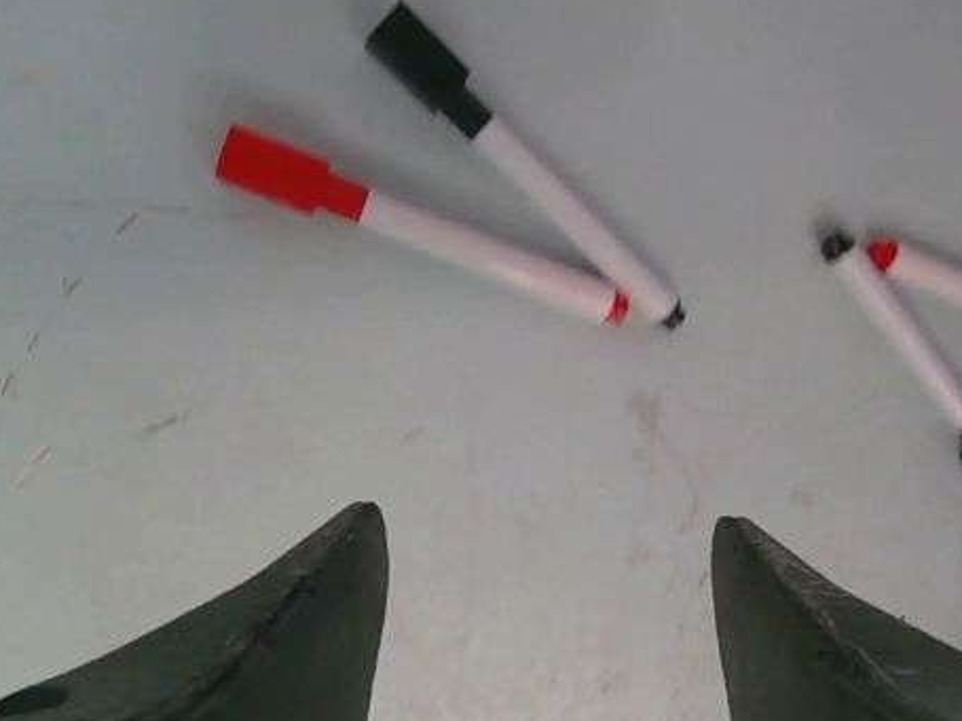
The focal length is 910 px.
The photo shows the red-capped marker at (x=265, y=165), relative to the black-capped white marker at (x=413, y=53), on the left.
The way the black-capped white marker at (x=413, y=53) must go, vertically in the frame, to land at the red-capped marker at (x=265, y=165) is down.
